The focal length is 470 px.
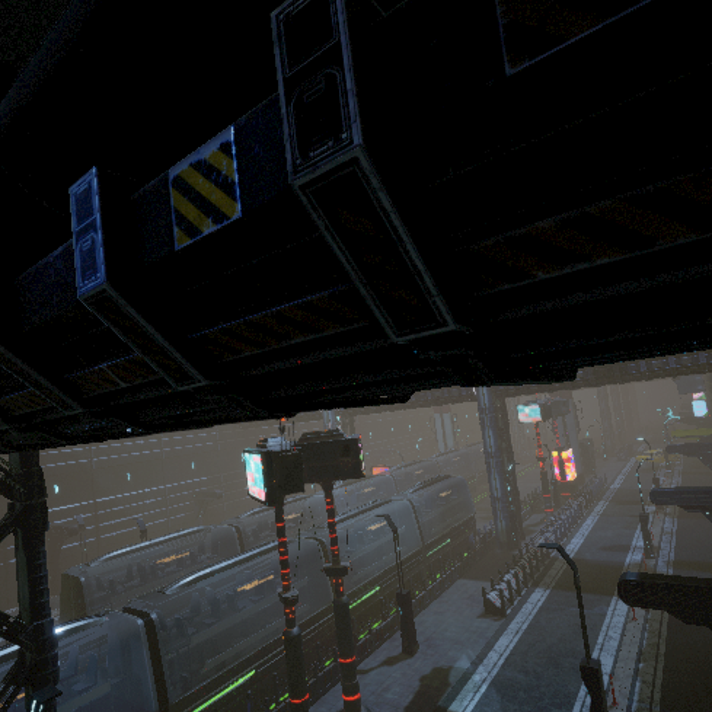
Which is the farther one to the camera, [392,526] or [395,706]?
[392,526]

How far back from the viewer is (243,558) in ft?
57.5

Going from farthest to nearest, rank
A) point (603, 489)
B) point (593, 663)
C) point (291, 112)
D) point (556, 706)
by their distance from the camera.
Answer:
1. point (603, 489)
2. point (556, 706)
3. point (593, 663)
4. point (291, 112)

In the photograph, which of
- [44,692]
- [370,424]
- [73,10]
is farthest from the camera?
[370,424]

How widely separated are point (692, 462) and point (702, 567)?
3780 centimetres

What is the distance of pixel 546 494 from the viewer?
36.9 meters

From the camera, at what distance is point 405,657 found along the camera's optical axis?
60.1ft

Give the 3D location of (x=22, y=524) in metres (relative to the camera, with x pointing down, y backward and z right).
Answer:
(3.35, -8.84, -6.58)

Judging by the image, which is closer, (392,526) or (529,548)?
(392,526)

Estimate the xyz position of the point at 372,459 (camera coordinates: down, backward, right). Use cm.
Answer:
(1496, -6591, 228)

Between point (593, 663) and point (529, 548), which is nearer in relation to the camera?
point (593, 663)

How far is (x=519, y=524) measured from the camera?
32.4 meters

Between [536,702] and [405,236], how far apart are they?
61.3 ft

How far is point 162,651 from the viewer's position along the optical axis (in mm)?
13441

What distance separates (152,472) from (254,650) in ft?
89.0

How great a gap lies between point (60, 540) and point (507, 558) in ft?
98.8

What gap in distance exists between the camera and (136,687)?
1330cm

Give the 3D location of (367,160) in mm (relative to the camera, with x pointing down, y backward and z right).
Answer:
(-503, -1250, 29)

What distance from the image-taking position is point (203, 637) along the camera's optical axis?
14.7 m

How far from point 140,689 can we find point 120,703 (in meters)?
1.85

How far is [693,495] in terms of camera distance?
2107 centimetres

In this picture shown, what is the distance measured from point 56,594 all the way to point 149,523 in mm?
8154

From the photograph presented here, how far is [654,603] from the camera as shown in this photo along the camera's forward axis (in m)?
11.7
